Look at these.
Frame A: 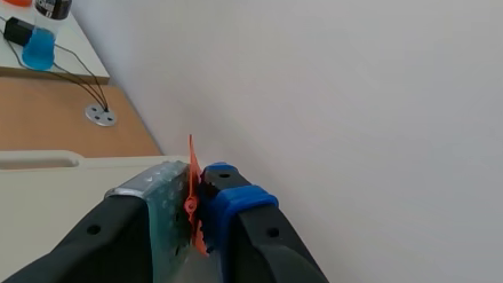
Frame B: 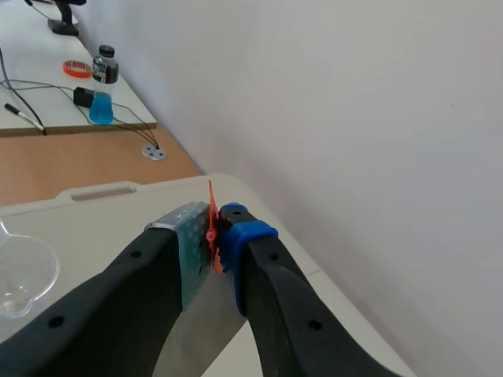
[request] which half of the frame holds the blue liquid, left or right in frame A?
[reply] left
